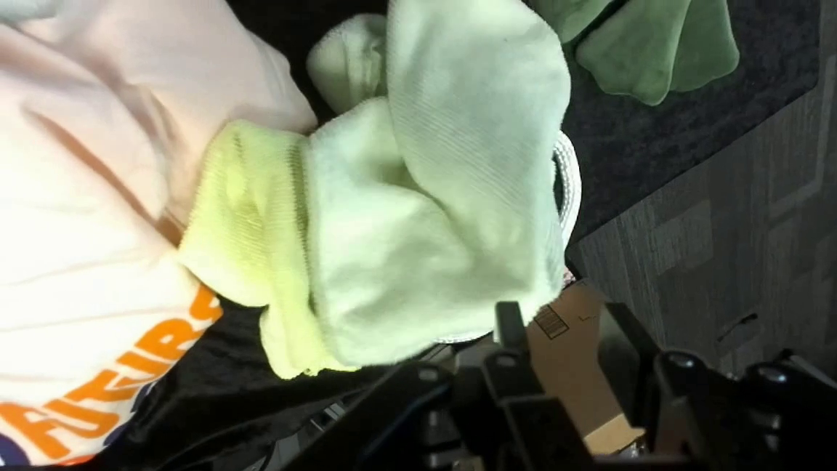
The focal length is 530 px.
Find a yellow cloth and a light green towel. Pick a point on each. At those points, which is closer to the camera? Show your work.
Yellow cloth: at (243, 244), depth ≈ 24.2 cm
Light green towel: at (660, 49), depth ≈ 33.2 cm
Compare the depths: 24.2 < 33.2
Closer to the camera: yellow cloth
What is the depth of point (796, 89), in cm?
45.6
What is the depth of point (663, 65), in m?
0.333
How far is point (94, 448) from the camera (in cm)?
27.8
